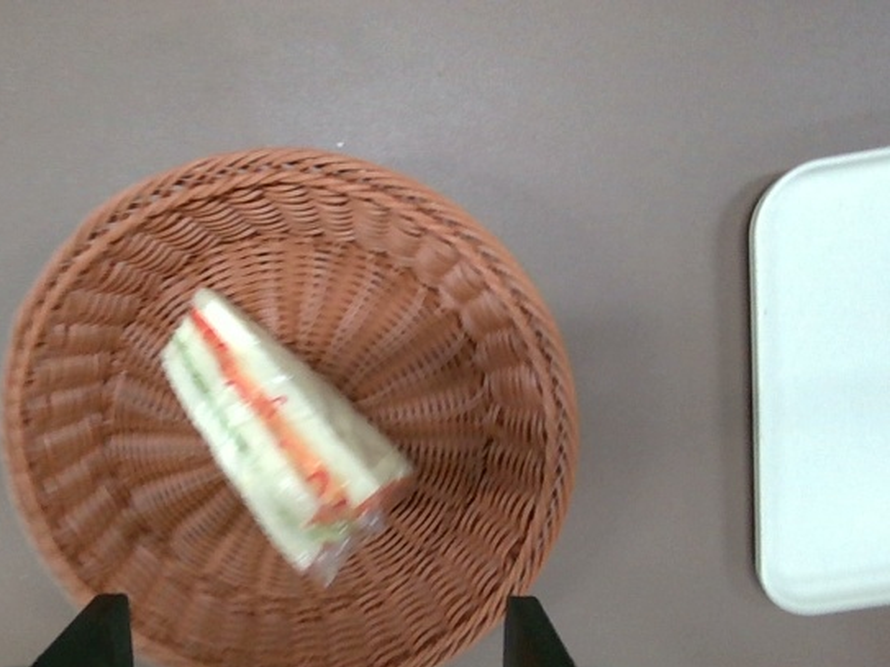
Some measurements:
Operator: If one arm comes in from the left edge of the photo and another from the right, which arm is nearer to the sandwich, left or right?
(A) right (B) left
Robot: B
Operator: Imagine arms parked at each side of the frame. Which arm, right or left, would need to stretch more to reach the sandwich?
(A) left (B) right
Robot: B
